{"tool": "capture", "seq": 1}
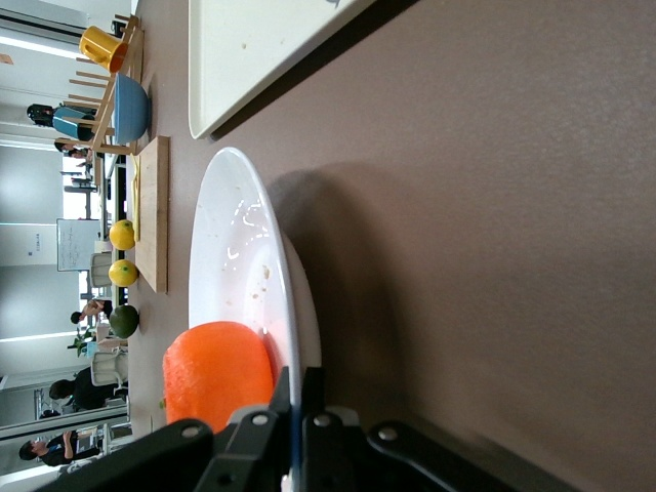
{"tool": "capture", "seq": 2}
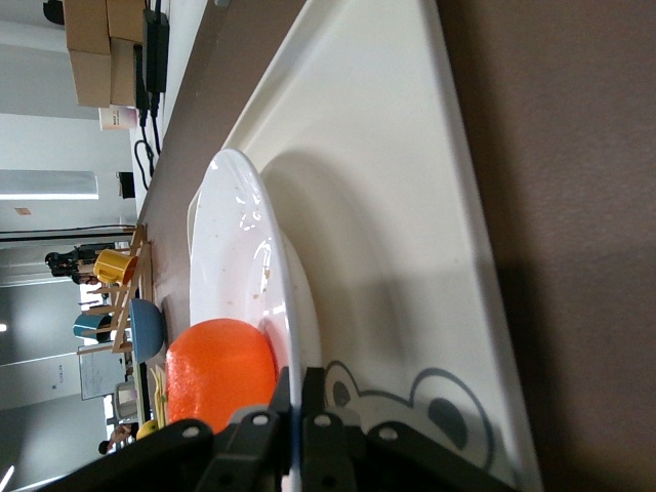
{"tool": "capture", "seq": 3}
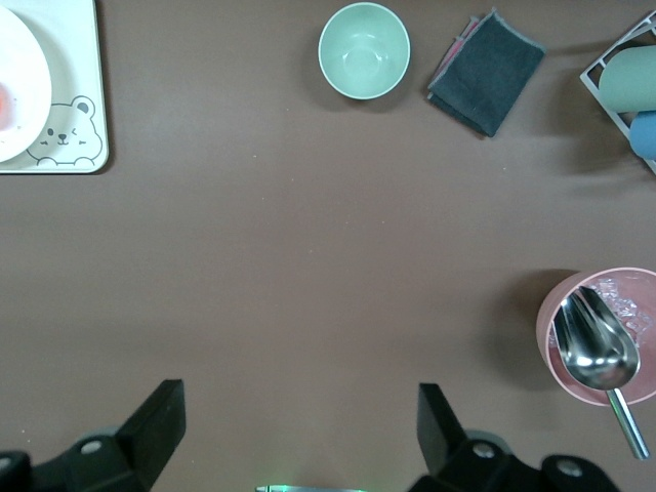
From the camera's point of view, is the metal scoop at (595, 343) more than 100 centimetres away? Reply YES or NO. NO.
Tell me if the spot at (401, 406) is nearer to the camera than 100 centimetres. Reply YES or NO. YES.
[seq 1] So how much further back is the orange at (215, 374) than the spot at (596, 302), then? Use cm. 8.7 centimetres.
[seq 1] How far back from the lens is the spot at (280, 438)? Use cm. 11.6 centimetres.
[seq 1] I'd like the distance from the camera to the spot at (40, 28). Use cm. 109.5 centimetres.
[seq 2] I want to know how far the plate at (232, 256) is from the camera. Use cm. 26.4 centimetres.
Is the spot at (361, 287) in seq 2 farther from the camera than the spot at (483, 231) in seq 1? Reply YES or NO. YES.
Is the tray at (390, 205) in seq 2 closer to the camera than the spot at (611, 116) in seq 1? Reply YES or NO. NO.
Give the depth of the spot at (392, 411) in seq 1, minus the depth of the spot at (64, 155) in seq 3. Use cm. -43.5 centimetres.
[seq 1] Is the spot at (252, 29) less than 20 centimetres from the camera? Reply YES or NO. NO.
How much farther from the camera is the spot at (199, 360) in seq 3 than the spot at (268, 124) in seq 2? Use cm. 38.7 centimetres.
